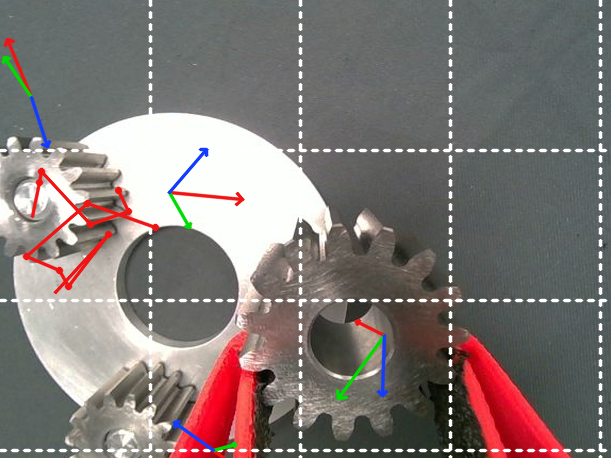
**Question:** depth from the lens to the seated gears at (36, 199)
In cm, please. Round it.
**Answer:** 13 cm

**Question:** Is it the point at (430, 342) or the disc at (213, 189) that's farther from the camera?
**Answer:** The disc at (213, 189)

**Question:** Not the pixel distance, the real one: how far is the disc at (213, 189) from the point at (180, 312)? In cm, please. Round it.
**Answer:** 5 cm

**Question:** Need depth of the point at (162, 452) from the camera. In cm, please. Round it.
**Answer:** 14 cm

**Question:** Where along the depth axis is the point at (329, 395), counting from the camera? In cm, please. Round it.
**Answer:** 8 cm

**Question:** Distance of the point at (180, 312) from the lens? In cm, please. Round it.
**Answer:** 17 cm

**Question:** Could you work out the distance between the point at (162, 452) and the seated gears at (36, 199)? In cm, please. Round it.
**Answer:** 10 cm

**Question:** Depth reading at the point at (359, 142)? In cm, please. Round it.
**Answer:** 16 cm

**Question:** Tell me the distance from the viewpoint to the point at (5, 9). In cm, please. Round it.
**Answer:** 16 cm

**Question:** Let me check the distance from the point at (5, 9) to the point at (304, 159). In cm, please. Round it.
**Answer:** 13 cm

